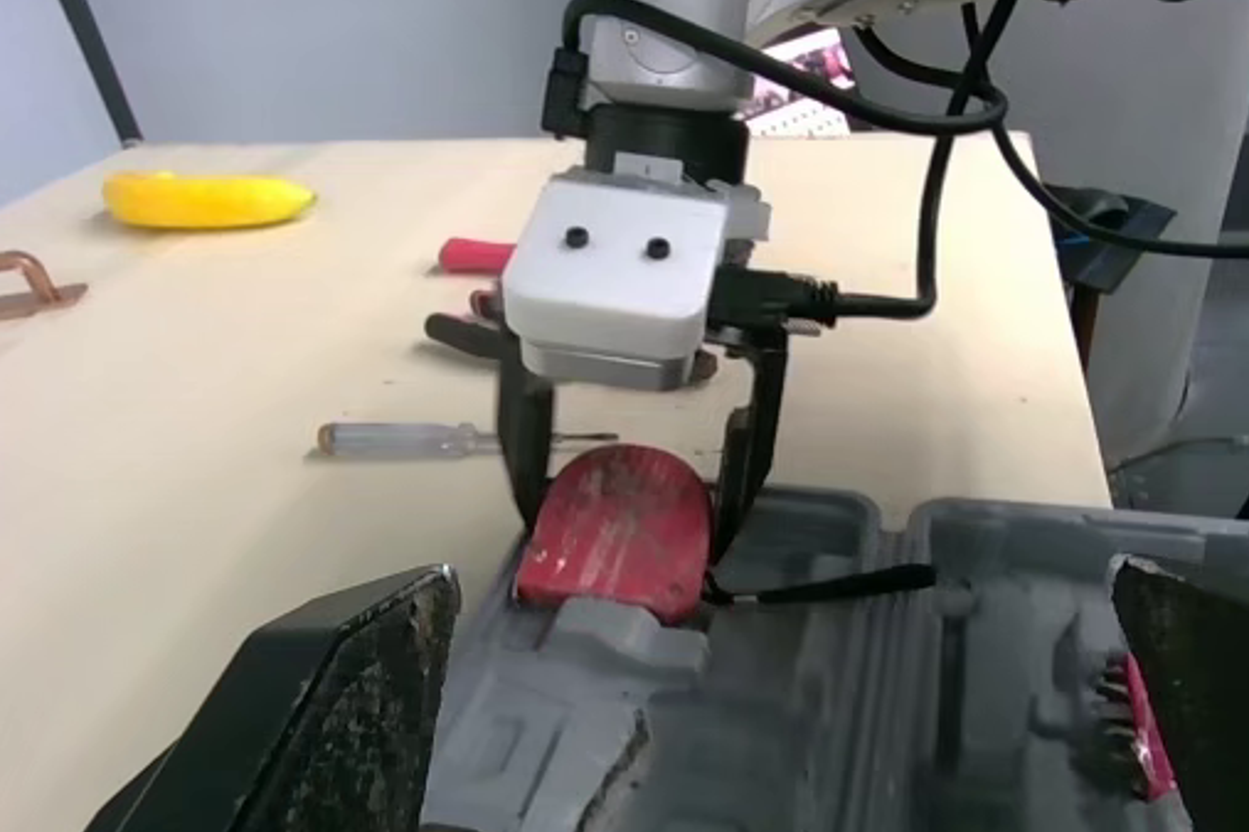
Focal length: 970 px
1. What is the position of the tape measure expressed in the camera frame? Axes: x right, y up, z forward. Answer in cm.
[-2.7, -1.4, 31.8]
